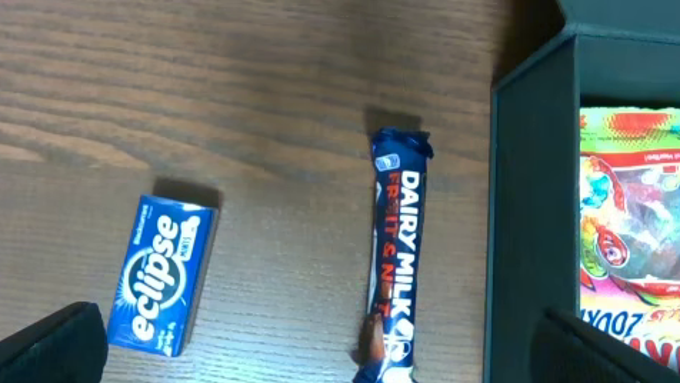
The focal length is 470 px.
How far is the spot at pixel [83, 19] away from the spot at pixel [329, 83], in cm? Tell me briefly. Around 15.2 cm, point to point.
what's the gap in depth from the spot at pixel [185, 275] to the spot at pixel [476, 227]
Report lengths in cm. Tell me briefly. 3.9 cm more distance.
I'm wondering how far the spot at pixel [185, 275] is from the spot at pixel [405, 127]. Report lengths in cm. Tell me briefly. Around 14.7 cm, point to point.
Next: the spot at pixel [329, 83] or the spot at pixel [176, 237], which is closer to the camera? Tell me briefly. It looks like the spot at pixel [176, 237] is nearer.
